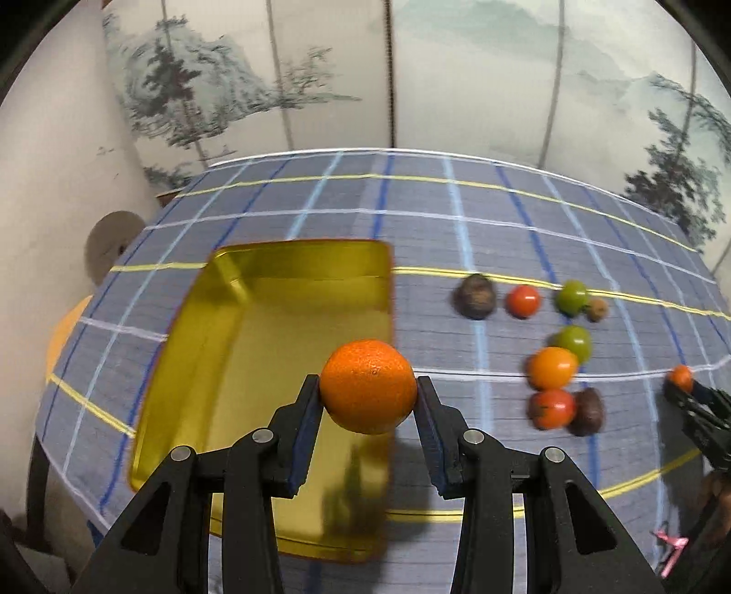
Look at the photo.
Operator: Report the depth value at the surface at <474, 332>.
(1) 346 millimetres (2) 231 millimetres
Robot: (2) 231 millimetres
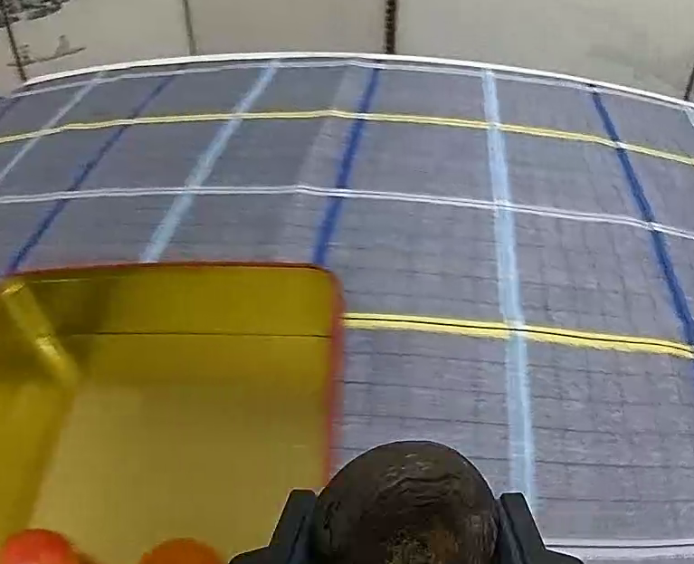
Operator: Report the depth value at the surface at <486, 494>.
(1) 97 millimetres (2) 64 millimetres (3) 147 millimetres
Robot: (1) 97 millimetres
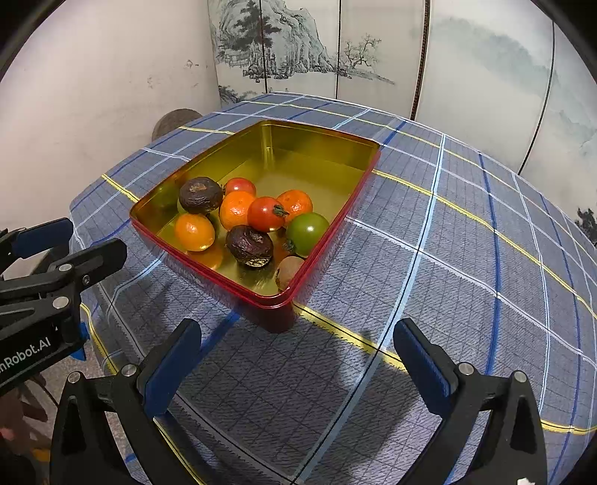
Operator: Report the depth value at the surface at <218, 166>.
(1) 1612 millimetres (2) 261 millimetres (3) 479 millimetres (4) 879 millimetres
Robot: (2) 261 millimetres
